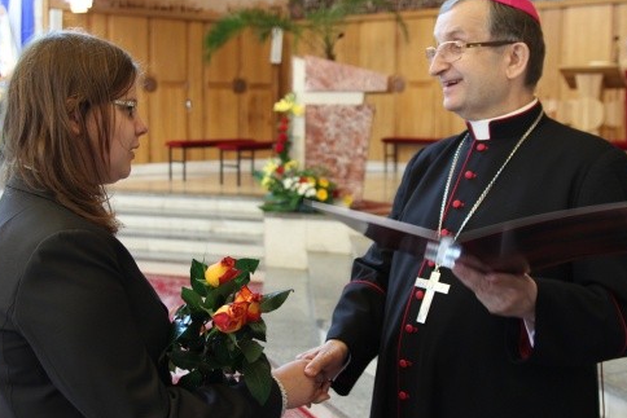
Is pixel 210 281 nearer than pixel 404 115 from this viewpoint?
Yes

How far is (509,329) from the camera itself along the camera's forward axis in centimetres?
167

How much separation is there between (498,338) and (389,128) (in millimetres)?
10437

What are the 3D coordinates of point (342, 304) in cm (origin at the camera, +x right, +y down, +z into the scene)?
(8, 25, 200)

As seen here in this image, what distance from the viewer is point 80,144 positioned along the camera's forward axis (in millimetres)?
1359

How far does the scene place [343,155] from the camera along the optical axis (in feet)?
24.5

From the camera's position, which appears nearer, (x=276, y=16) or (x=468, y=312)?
(x=468, y=312)

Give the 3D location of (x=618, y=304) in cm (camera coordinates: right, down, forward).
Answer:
(62, 19, 157)

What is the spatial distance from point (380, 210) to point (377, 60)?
5318 millimetres

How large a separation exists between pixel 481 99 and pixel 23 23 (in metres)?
9.92

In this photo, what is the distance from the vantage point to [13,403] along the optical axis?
1.33m

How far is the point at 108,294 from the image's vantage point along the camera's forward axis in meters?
1.26

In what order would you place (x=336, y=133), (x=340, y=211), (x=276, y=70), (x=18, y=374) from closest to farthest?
(x=18, y=374) < (x=340, y=211) < (x=336, y=133) < (x=276, y=70)

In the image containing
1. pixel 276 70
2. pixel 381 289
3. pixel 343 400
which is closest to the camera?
pixel 381 289

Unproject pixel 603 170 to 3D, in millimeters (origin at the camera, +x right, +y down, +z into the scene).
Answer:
(620, -84, 1648)

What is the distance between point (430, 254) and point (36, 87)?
78 centimetres

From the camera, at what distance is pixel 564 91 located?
10392 mm

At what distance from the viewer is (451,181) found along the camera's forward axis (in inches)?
77.0

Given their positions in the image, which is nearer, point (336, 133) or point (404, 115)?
point (336, 133)

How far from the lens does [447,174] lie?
6.54 ft

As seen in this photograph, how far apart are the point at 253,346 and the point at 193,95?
10.7m

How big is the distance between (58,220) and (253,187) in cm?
826

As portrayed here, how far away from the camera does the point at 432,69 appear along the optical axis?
1.84 meters
